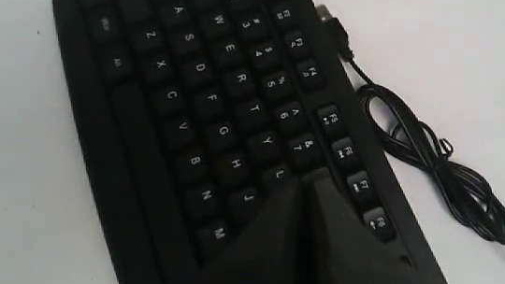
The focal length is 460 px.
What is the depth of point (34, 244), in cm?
23.8
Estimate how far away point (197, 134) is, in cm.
23.9
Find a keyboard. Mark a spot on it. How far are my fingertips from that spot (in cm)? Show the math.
Where the fingertips would meet: pixel (305, 234), depth ≈ 12.0 cm
Keyboard: pixel (210, 91), depth ≈ 24.5 cm
Ahead = object depth - fingertip depth = 24.5 - 12.0 = 12.5 cm
Right of the fingertips ≈ -4.9 cm
Down from the fingertips ≈ -4.1 cm
Total distance = √(ahead² + right² + down²) = √(12.5² + (-4.9)² + (-4.1)²) = 14.0 cm
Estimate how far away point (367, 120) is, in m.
0.247
